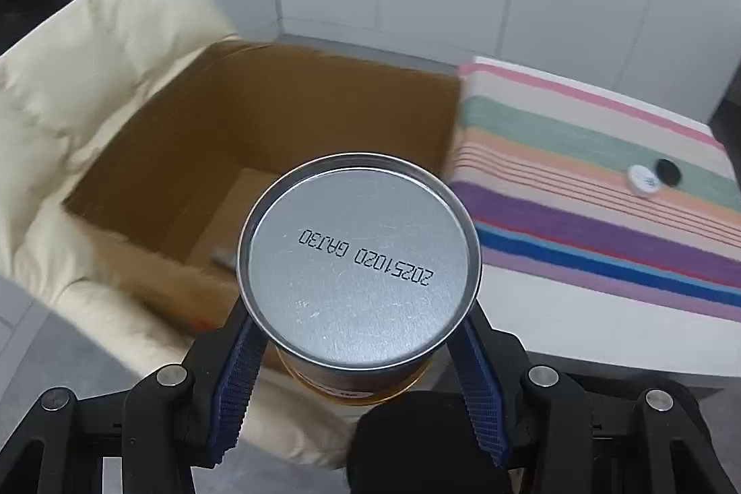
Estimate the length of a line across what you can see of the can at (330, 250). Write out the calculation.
Physical size ≈ 5.4 cm
Edge pixels: (261, 197), (446, 338)
Apparent size = √((446 - 261)² + (338 - 197)²) = 233 px
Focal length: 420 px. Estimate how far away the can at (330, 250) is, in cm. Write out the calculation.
Depth = focal length × physical size / apparent size = 420 × 5.4 / 233 = 9.7 cm
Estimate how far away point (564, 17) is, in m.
1.178
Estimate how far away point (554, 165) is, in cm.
55.8
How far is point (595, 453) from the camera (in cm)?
6.0
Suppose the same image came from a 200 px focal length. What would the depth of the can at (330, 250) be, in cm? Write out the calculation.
Depth = focal length × physical size / apparent size = 200 × 5.4 / 233 = 4.6 cm
